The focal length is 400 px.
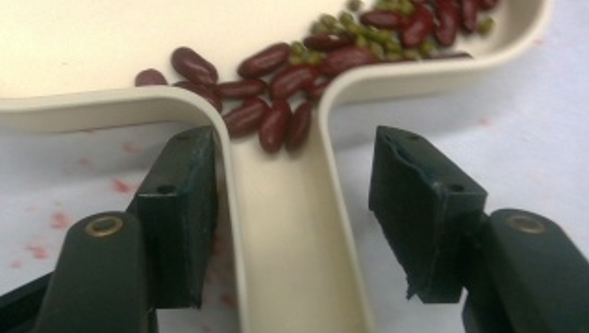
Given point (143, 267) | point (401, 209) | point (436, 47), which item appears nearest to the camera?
point (143, 267)

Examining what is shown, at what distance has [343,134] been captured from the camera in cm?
11.9

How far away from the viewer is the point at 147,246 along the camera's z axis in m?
0.070

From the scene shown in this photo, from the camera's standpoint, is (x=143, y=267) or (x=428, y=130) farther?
(x=428, y=130)

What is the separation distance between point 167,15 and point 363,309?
10.3cm

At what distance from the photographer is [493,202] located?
118 millimetres

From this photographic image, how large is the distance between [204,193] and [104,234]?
0.076ft

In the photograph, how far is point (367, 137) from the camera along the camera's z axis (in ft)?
0.392

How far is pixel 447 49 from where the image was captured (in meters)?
0.127

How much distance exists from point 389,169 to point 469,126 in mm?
49

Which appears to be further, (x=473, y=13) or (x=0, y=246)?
(x=473, y=13)

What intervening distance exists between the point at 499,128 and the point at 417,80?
0.034m

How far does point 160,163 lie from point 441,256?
57 mm

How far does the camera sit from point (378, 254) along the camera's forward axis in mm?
108

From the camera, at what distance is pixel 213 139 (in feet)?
0.318

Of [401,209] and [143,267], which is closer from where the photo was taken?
[143,267]

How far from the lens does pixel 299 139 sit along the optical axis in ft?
0.366

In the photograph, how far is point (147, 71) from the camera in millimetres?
116

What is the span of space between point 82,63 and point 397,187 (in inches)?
3.76

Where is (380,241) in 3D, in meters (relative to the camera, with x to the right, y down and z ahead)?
(0.023, 0.020, 0.110)

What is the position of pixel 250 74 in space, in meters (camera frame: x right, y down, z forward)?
(-0.013, -0.026, 0.117)

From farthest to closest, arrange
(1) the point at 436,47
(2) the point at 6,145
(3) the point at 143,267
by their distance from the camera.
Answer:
1. (1) the point at 436,47
2. (2) the point at 6,145
3. (3) the point at 143,267

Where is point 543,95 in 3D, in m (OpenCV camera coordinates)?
(0.079, -0.022, 0.132)
